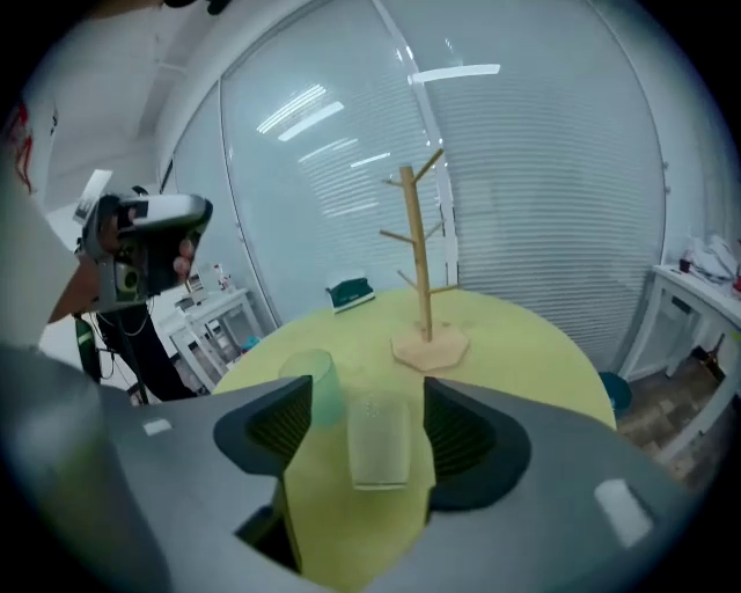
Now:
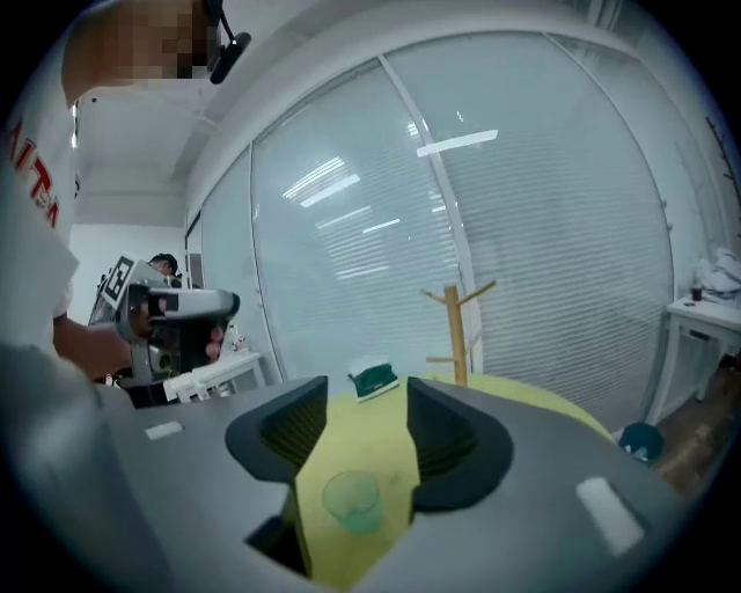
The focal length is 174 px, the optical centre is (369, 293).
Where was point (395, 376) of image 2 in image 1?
[371, 289]
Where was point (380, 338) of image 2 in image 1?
[358, 256]
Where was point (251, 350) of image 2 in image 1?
[238, 286]
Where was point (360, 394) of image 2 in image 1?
[336, 304]
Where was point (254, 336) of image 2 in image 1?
[238, 272]
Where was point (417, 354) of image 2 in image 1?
[394, 270]
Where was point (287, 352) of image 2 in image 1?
[272, 282]
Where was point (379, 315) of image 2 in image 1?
[356, 232]
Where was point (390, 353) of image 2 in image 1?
[368, 270]
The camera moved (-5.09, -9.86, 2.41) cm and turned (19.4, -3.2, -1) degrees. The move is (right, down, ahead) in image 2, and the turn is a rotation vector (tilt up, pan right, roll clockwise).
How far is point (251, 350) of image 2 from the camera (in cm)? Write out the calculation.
Same point in image 1: (238, 286)
Lens distortion: too large to triangulate
Estimated depth: about 112.2 cm
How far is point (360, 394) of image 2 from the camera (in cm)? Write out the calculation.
Same point in image 1: (336, 304)
Lens distortion: too large to triangulate
Estimated depth: about 50.1 cm
